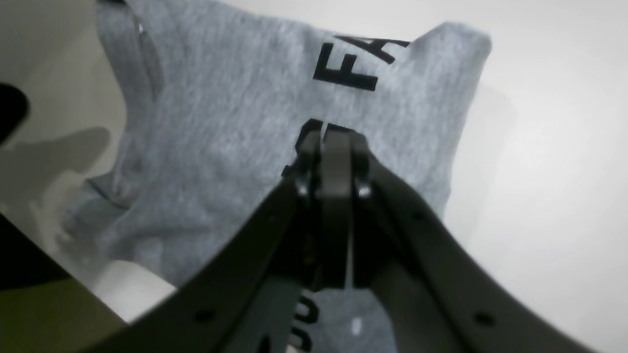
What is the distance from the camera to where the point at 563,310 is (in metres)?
0.168

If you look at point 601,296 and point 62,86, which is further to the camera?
point 62,86

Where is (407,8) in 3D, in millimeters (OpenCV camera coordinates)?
(55, -98, 209)

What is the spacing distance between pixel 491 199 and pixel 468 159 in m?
0.025

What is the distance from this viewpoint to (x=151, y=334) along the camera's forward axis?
0.173 ft

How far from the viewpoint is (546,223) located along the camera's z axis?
0.174 metres

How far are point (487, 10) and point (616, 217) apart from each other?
0.128m

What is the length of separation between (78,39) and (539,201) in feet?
1.129

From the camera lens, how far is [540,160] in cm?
17.6

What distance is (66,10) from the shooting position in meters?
0.301

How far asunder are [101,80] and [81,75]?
0.021m

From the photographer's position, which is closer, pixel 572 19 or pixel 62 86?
pixel 572 19

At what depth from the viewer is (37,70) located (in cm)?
30.6

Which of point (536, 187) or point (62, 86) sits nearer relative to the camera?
point (536, 187)

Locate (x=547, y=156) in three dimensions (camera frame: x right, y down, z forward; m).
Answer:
(0.121, -0.010, 0.175)

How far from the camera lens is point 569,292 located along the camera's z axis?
168mm

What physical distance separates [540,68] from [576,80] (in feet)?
0.061

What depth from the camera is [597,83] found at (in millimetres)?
170

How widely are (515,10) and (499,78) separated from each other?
38 millimetres

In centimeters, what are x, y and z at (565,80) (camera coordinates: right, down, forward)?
(13.0, -5.0, 17.5)

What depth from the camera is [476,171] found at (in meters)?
0.188
